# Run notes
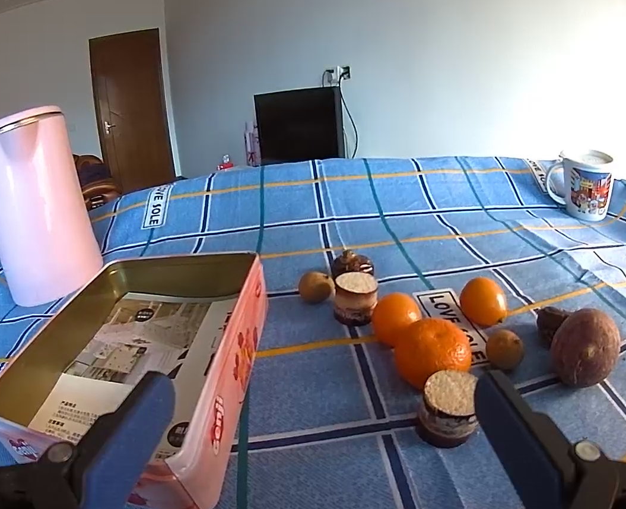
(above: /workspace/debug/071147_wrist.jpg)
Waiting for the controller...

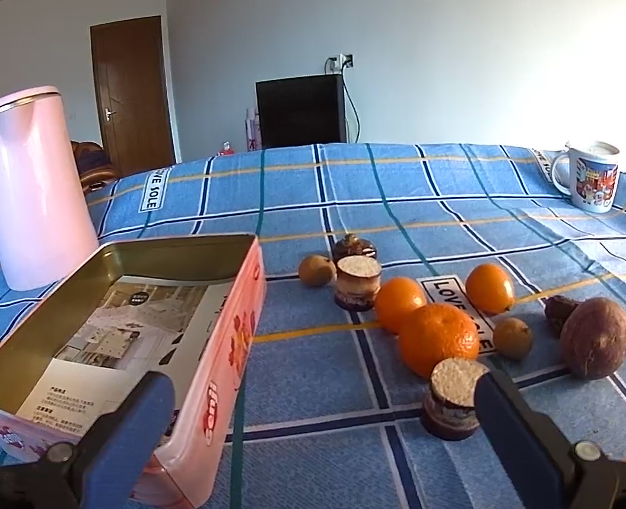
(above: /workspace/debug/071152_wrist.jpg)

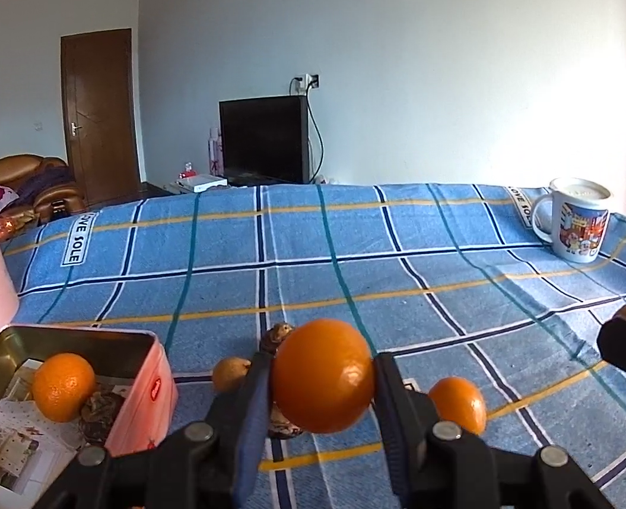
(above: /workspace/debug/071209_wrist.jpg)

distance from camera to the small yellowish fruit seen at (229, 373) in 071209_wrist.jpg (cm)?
21.1
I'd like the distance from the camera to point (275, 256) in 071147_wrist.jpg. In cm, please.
38.9
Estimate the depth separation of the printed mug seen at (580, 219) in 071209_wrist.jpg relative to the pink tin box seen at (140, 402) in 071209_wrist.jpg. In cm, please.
20.7
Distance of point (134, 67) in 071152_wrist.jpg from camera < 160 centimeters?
Nope
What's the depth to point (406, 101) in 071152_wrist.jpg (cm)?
150.0
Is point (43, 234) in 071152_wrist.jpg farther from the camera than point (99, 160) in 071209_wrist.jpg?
Nope
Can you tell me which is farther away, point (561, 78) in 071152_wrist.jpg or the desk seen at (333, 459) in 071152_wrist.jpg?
point (561, 78) in 071152_wrist.jpg
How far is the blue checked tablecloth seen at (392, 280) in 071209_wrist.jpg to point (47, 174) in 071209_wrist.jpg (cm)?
356.5
